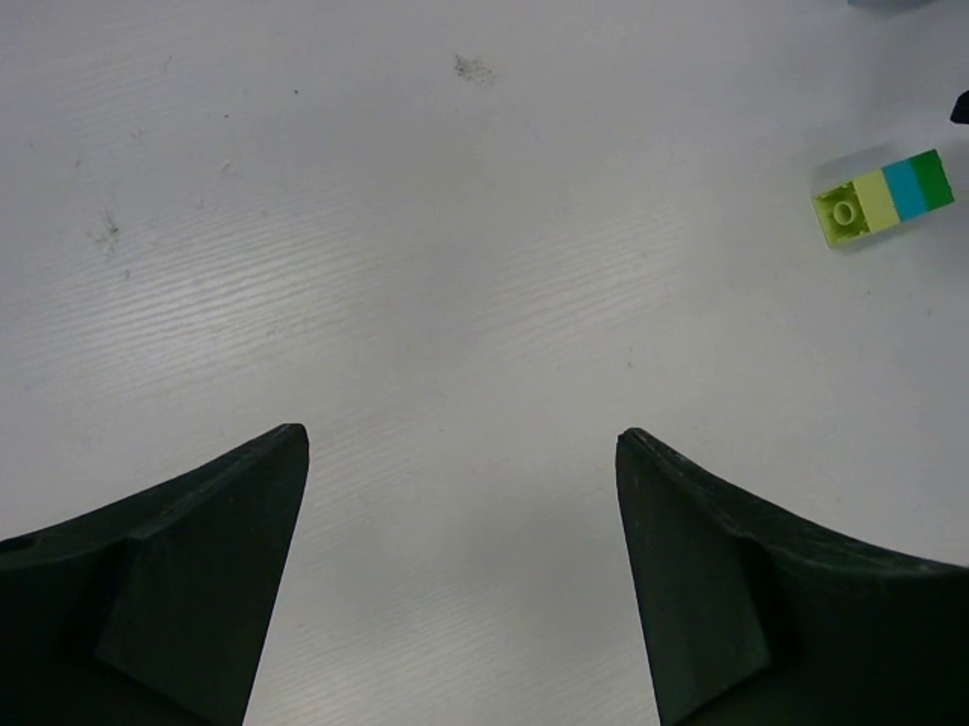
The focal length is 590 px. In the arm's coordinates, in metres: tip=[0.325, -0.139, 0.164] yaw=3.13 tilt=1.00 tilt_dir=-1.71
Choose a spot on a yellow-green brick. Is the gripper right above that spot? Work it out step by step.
Yellow-green brick: at (872, 189)
Going straight down, the gripper lands at: (410, 436)
Offset right in the image: about 0.239 m
Offset up in the image: about 0.133 m
Image right, in the arm's axes = (cos(yaw), sin(yaw)) = (cos(3.13), sin(3.13)) = (-1.000, 0.012)
Image up, in the arm's axes = (-sin(yaw), cos(yaw)) = (-0.012, -1.000)
Move = offset right * image right + offset up * image up = 0.239 * (-1.000, 0.012) + 0.133 * (-0.012, -1.000) = (-0.241, -0.130) m
Goal = tip + move = (0.325, -0.139) + (-0.241, -0.130) = (0.084, -0.269) m
Length of the move = sqrt((-0.241)^2 + (-0.130)^2) = 0.274 m
Lined up (within 0.02 m)? 0.274 >= 0.02, so no
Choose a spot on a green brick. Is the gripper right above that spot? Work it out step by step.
Green brick: at (927, 165)
Going straight down, the gripper lands at: (410, 436)
Offset right in the image: about 0.270 m
Offset up in the image: about 0.147 m
Image right, in the arm's axes = (cos(yaw), sin(yaw)) = (cos(3.13), sin(3.13)) = (-1.000, 0.012)
Image up, in the arm's axes = (-sin(yaw), cos(yaw)) = (-0.012, -1.000)
Move = offset right * image right + offset up * image up = 0.270 * (-1.000, 0.012) + 0.147 * (-0.012, -1.000) = (-0.272, -0.144) m
Goal = tip + move = (0.325, -0.139) + (-0.272, -0.144) = (0.053, -0.283) m
Length of the move = sqrt((-0.272)^2 + (-0.144)^2) = 0.308 m
Lined up (within 0.02 m)? 0.308 >= 0.02, so no
